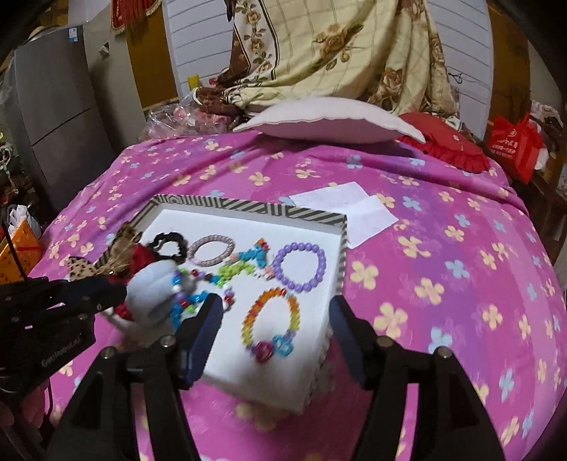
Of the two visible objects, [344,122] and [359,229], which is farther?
[344,122]

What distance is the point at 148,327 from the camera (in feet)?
0.703

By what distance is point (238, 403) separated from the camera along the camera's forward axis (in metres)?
0.159

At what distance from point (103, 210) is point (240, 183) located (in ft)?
1.239

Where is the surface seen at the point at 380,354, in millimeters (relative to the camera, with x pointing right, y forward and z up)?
(42, 69, -44)

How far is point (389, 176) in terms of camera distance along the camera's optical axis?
0.396 meters

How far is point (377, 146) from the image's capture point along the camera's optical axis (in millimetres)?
463

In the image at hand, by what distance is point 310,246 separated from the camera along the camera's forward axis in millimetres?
272

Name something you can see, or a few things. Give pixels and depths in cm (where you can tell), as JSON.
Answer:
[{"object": "white pillow", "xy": [330, 122], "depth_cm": 39.9}, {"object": "pink flowered bedspread", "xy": [443, 284], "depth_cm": 21.5}, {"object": "rainbow bracelet", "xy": [271, 321]}, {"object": "red bag", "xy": [514, 145]}, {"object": "red cushion", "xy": [450, 145]}]

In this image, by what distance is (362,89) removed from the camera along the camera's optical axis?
65.2 cm

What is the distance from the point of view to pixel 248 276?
0.258 metres

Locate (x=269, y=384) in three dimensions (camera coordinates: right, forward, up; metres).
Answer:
(-0.004, 0.169, -0.131)

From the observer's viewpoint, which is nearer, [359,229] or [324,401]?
[324,401]

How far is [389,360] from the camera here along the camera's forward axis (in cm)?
6.3

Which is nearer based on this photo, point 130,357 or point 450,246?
point 130,357

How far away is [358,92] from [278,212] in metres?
0.738

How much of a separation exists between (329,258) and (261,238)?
90mm

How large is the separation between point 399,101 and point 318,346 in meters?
0.962
